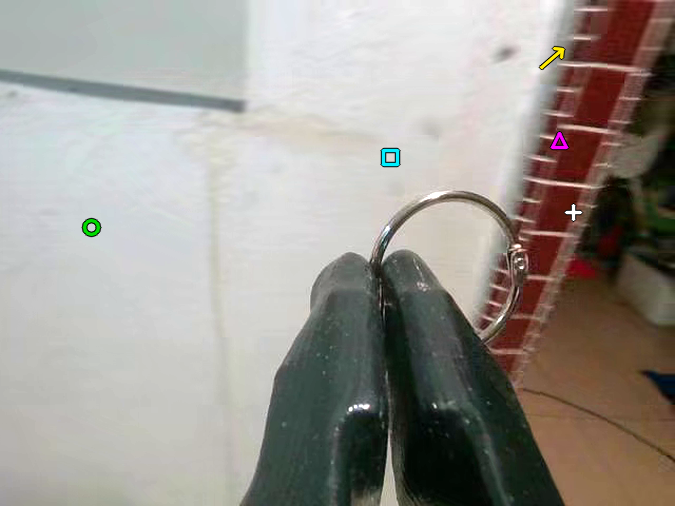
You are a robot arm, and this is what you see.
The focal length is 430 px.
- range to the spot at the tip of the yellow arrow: 32.0 cm
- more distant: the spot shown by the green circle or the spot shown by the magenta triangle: The spot shown by the green circle
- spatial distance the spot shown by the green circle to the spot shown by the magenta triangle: 42.1 cm
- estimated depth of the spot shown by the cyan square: 36.3 cm
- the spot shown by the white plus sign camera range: 36.8 cm
